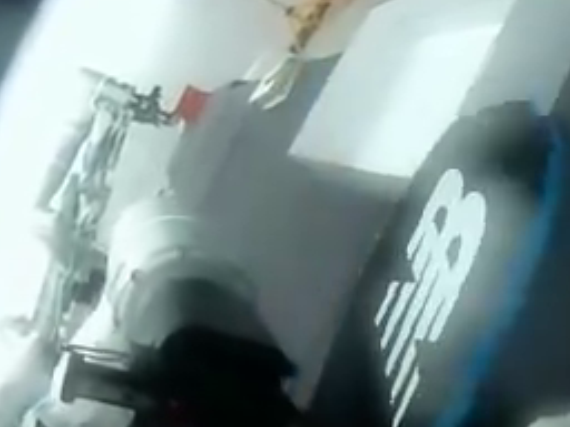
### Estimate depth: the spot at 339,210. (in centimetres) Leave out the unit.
73

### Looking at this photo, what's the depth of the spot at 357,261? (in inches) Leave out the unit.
24

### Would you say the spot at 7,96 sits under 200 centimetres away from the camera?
no

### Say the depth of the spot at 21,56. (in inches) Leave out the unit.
154

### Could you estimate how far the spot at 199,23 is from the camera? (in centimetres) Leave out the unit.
434

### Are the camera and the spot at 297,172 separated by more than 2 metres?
no

